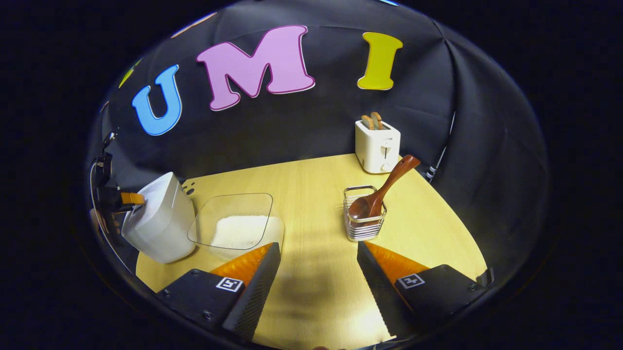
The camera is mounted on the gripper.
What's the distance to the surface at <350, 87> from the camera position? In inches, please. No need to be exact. 18 inches.
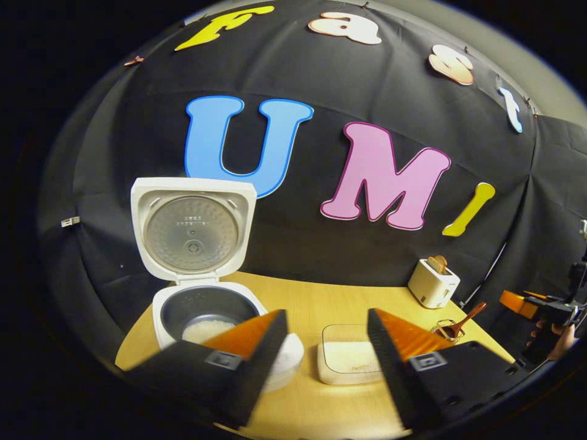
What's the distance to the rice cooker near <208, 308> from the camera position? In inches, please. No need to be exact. 16 inches.
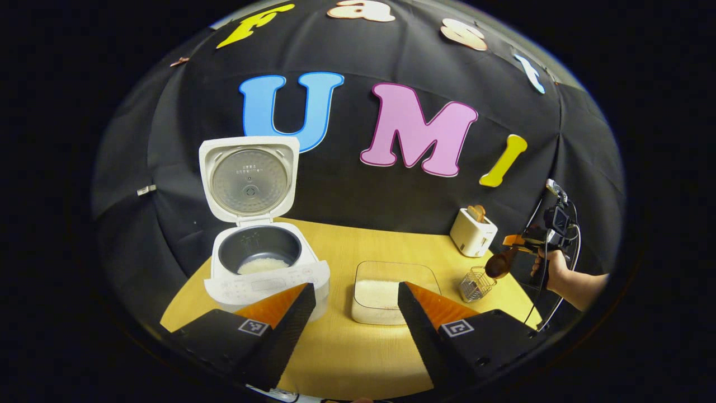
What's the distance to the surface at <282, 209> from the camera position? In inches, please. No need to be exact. 19 inches.
